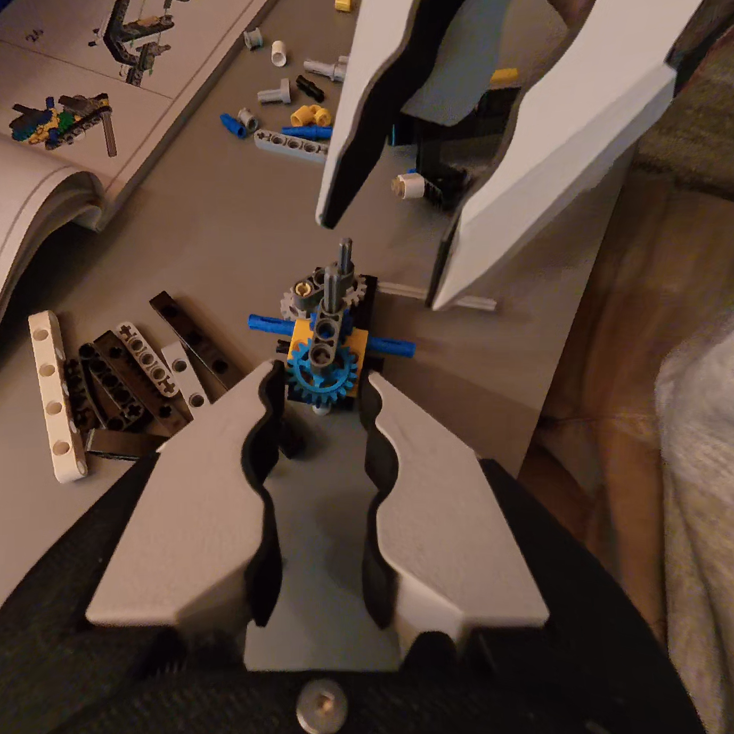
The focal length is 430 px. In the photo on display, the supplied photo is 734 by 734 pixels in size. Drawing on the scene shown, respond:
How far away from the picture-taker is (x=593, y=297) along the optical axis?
215 millimetres

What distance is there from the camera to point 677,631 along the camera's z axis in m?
0.151

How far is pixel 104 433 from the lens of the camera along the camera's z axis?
0.446 feet

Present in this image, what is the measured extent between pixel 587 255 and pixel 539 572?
0.547 ft

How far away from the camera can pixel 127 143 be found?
0.668 feet

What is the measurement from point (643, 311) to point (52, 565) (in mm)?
241

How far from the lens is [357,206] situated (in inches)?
8.00

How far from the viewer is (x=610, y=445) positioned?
196 millimetres

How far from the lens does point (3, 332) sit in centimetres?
16.4

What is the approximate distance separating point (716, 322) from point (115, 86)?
0.291 m

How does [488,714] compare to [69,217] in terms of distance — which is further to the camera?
[69,217]

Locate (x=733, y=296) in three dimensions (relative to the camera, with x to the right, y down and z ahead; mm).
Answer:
(161, -29, 211)

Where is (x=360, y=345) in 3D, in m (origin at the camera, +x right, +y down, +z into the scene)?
(-0.003, -0.006, 0.139)

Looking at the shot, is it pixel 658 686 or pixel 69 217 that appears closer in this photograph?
pixel 658 686

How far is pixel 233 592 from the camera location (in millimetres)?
62

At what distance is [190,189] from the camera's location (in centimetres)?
20.1

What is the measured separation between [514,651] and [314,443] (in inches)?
4.25

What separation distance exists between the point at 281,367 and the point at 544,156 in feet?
0.270

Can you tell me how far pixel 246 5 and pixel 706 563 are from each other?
325 mm

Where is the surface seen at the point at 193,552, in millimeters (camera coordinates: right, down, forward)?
(-30, 32, 67)
